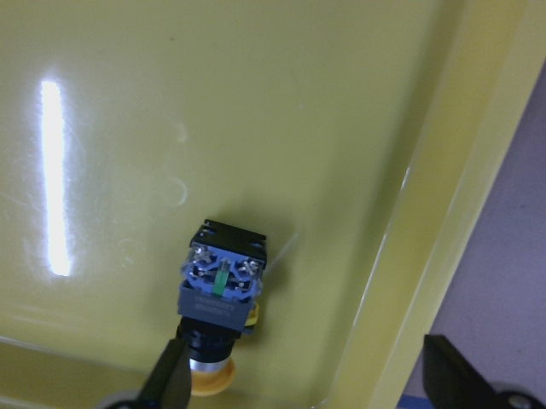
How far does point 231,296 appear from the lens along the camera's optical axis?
0.180 meters

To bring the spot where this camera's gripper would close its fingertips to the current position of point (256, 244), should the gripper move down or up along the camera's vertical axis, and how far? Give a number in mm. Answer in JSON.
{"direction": "up", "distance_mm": 38}

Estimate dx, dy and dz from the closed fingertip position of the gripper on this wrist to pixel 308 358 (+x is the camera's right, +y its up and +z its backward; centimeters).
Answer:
(0.7, -2.9, -6.4)

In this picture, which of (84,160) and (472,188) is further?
(84,160)

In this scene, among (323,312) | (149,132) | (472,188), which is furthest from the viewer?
(323,312)

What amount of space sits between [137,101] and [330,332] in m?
0.154

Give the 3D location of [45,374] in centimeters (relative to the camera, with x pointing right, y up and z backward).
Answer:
(-12.7, -9.4, -21.9)

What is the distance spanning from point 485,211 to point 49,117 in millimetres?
212

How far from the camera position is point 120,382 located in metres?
0.225

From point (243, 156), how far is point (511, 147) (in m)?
0.124

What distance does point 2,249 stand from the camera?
208 mm

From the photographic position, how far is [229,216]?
7.80 inches

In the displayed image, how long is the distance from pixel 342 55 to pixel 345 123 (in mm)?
29

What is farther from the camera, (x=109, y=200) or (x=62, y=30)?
(x=109, y=200)

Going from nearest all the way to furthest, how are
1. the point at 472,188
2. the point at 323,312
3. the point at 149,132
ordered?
the point at 472,188 → the point at 149,132 → the point at 323,312

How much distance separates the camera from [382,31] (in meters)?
0.168

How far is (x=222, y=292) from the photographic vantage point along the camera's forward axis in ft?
0.587

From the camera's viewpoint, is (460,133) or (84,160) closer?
(460,133)

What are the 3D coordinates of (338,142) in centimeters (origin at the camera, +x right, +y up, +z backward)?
(2.9, 2.9, -18.4)

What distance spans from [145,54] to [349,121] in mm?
95

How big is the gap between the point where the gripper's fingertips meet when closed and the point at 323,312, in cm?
5.6

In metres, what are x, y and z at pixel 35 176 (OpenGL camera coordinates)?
(-0.118, 0.014, -0.194)

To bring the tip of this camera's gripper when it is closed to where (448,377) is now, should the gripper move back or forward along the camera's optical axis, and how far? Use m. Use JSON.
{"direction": "back", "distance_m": 0.036}

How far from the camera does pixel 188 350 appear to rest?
0.467 ft

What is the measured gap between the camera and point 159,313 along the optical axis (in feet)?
0.716

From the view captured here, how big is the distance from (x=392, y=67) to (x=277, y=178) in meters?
0.071

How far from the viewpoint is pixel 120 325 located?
22.1 cm
